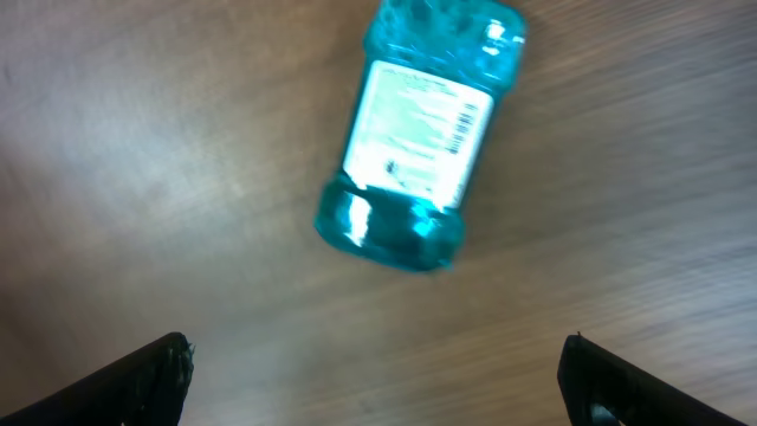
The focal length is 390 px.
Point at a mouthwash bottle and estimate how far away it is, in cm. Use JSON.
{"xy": [442, 43], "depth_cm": 16.8}
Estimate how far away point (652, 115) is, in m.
0.208
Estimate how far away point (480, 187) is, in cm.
22.3
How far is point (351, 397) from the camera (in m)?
0.260
